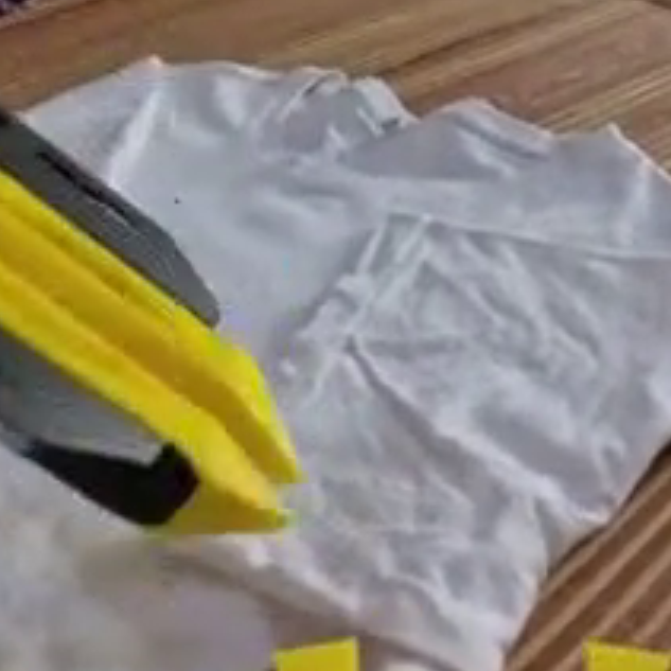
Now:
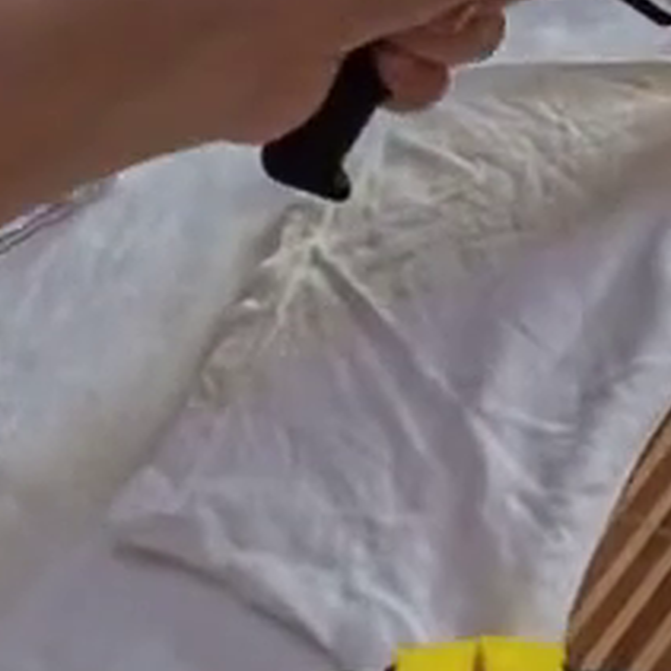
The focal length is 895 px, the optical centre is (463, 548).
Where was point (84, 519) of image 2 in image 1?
[42, 495]
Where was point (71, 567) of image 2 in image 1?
[24, 532]
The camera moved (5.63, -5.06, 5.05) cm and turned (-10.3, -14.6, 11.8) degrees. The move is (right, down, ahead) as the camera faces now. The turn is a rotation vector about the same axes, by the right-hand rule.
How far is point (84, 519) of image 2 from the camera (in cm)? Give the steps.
Same point in image 1: (42, 495)
Lens distortion: too large to triangulate
Depth ≈ 33.3 cm
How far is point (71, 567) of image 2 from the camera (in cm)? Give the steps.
Same point in image 1: (24, 532)
Lens distortion: too large to triangulate
Depth ≈ 32.2 cm
